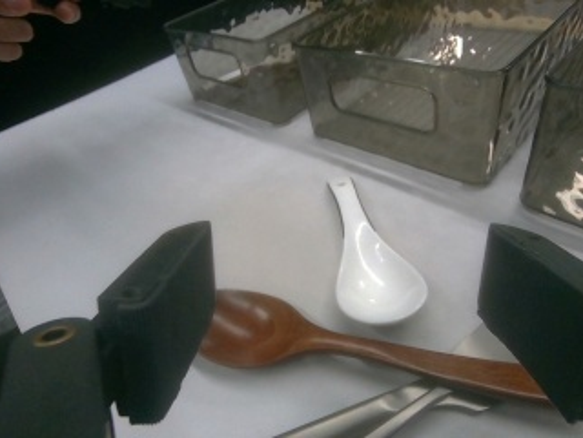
Measured from the camera, the surface at (59, 161) is sixteen inches away.
Measured from the camera, the white ceramic spoon at (376, 274) is eight inches away.
The distance of the wooden spoon at (290, 333) from the white ceramic spoon at (376, 274) is about two inches.
The camera is separated from the wooden spoon at (290, 333) by seven inches.
The z-distance from the camera to the surface at (339, 227) is ten inches.
Of the surface at (181, 303) and the surface at (31, 208), the camera is farther from the surface at (31, 208).
From the lens, the surface at (560, 159) is about seven inches away.
